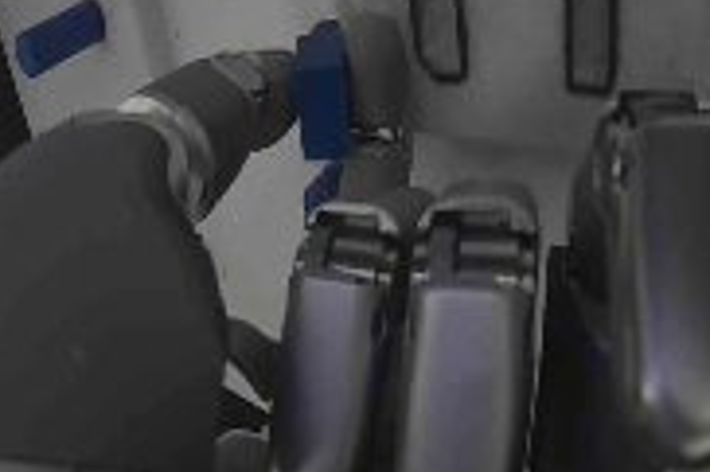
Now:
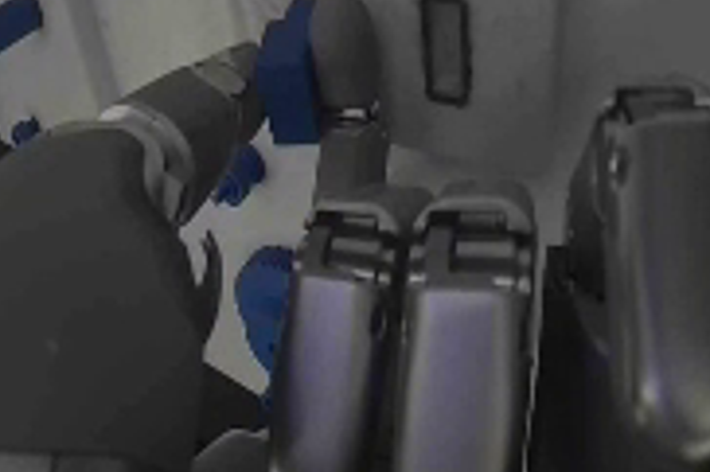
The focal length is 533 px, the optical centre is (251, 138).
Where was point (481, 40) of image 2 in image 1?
[629, 22]
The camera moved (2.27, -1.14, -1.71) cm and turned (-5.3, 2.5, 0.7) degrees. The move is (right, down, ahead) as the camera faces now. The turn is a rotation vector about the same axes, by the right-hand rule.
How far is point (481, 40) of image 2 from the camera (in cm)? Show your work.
Same point in image 1: (629, 22)
Lens distortion: too large to triangulate
Estimated depth ≈ 11.1 cm
